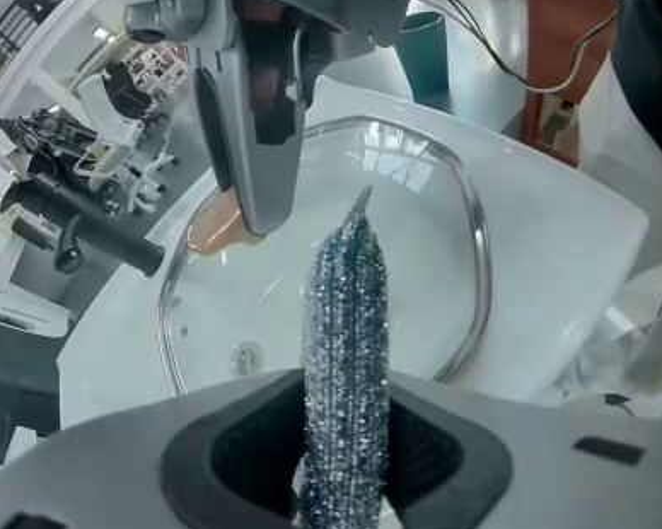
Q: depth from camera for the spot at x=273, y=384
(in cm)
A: roughly 9 centimeters
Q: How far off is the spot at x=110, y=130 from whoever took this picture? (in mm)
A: roughly 1280 millimeters
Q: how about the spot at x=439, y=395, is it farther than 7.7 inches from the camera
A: nope
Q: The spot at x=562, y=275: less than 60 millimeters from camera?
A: nope
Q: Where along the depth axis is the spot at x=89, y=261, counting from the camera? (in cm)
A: roughly 191 centimeters
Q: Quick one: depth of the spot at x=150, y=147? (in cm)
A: roughly 234 centimeters
